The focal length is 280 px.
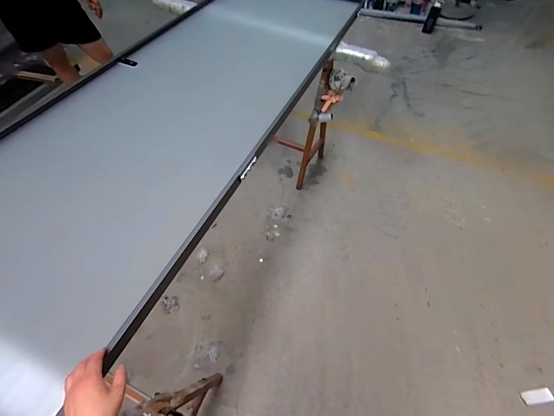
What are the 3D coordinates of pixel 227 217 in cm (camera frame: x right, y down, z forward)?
(-29.8, 5.8, 169.4)

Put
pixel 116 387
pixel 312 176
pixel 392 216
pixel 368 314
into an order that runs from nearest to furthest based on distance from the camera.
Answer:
pixel 116 387 < pixel 368 314 < pixel 392 216 < pixel 312 176

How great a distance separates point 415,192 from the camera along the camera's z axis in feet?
5.88

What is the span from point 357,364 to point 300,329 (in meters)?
0.29

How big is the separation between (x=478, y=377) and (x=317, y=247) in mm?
938

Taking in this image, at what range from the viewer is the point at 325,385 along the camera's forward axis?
125.1cm

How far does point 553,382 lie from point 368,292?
2.848ft

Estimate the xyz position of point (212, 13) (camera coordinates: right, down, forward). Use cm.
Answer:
(-29.6, -89.9, 129.1)

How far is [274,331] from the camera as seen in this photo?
4.396ft

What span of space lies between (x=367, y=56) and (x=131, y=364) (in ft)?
5.66

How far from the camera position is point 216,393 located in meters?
1.21

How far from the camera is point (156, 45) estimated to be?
113.8 cm

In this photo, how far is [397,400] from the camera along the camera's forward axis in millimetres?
1217

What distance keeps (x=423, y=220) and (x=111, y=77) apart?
1.73 meters

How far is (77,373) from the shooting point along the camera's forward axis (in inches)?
17.02

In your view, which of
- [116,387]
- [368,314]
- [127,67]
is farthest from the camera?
[368,314]

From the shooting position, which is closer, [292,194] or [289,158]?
[292,194]

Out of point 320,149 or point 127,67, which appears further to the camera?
point 320,149

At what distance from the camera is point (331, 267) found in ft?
5.03

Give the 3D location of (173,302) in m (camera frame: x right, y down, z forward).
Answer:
(-0.518, 0.473, 1.398)

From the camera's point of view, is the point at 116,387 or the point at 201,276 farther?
the point at 201,276

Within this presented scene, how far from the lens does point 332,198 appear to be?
1.83m

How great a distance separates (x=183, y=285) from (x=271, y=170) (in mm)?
949
